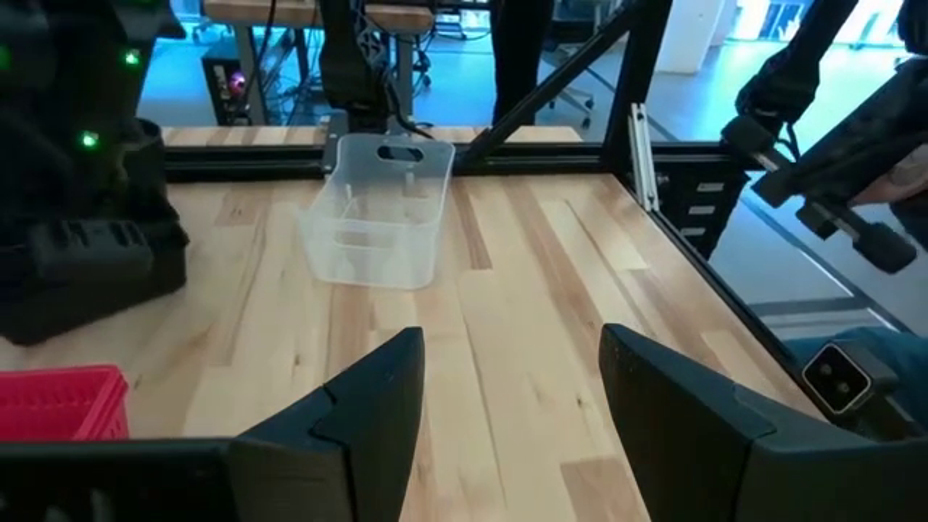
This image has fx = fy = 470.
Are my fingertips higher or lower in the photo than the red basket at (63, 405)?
Higher.

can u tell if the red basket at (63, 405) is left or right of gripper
Left.

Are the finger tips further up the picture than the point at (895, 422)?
Yes.

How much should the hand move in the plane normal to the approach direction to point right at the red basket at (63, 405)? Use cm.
26.5 cm left / 12.6 cm down.

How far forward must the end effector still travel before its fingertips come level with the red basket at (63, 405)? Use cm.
14.7 cm.

